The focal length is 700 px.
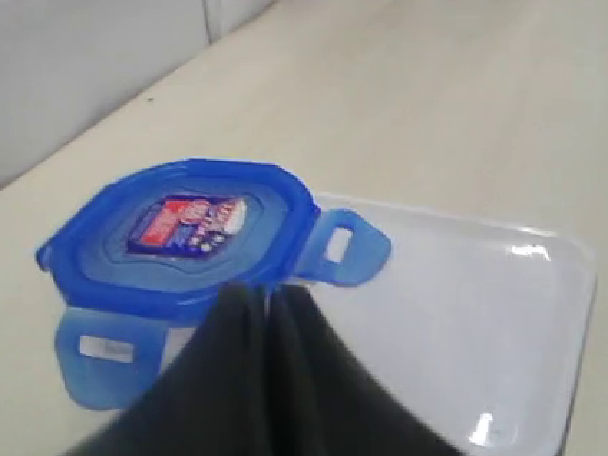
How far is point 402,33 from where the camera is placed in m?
0.821

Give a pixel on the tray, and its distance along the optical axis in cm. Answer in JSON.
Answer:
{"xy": [505, 329], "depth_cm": 41.3}

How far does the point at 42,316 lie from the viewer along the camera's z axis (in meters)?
0.466

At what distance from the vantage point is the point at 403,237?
49.3cm

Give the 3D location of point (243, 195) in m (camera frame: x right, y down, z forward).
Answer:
(-0.021, -0.011, 0.243)

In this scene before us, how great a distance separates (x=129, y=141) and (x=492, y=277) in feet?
1.227

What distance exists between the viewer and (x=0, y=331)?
0.459 meters

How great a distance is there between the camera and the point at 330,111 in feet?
2.209

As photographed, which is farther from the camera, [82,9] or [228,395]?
[82,9]

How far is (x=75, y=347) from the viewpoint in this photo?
0.199 meters

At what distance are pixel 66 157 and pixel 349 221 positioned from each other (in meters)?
0.495

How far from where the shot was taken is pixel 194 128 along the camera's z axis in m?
0.674

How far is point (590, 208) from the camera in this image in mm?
501

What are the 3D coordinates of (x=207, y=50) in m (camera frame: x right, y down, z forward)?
(-0.119, -0.218, 0.851)

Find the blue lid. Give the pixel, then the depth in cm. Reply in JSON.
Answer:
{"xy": [182, 235], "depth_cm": 22.5}

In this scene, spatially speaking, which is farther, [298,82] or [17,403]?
[298,82]

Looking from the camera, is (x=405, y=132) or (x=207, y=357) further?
(x=405, y=132)

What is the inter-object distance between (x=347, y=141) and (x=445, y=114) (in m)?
0.096

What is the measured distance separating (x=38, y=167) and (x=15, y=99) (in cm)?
6.4
